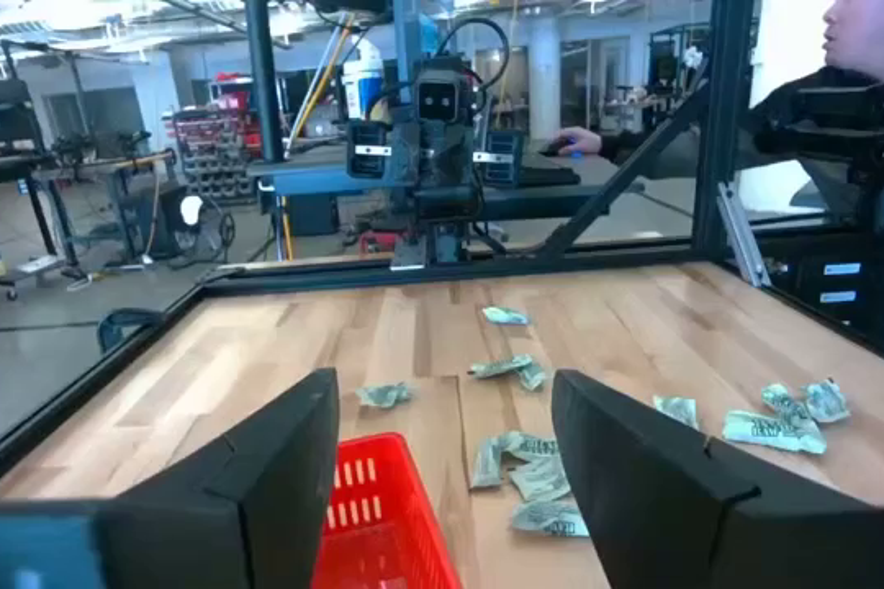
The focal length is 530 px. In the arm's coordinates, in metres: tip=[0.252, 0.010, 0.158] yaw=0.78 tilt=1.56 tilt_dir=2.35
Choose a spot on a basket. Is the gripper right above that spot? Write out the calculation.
Basket: pixel (378, 545)
Going straight down, the gripper lands: below the picture
Gap right in the picture ≈ -0.033 m
Gap up in the picture ≈ 0.110 m
Picture right, in the arm's axes = (cos(yaw), sin(yaw)) = (cos(0.78), sin(0.78)) = (0.711, 0.703)
Picture up, in the arm's axes = (-sin(yaw), cos(yaw)) = (-0.703, 0.711)
Move = gap right * picture right + gap up * picture up = -0.033 * (0.711, 0.703) + 0.110 * (-0.703, 0.711) = (-0.101, 0.055) m
Goal = tip + move = (0.252, 0.010) + (-0.101, 0.055) = (0.151, 0.065) m
Length of the move = sqrt((-0.101)^2 + 0.055^2) = 0.115 m
Lined up (within 0.02 m)? 0.115 >= 0.02, so no
